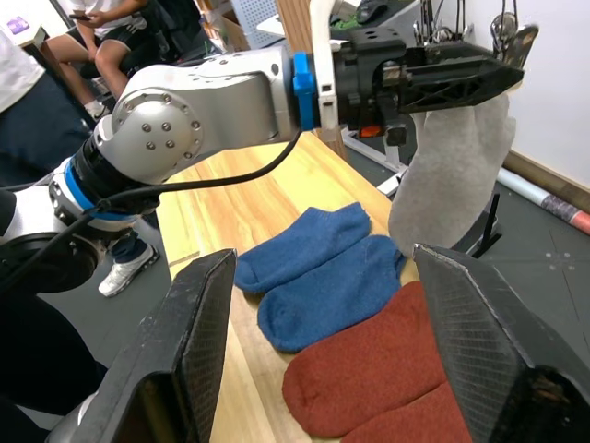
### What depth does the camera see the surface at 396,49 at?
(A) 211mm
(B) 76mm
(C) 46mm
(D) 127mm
A

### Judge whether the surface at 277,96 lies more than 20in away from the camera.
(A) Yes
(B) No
B

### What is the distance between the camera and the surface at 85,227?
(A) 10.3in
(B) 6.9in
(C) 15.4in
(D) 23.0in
A

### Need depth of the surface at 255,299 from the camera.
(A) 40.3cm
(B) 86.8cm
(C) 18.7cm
A

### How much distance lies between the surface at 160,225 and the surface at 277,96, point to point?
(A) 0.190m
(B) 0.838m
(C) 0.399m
C

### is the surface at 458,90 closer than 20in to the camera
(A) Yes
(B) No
A

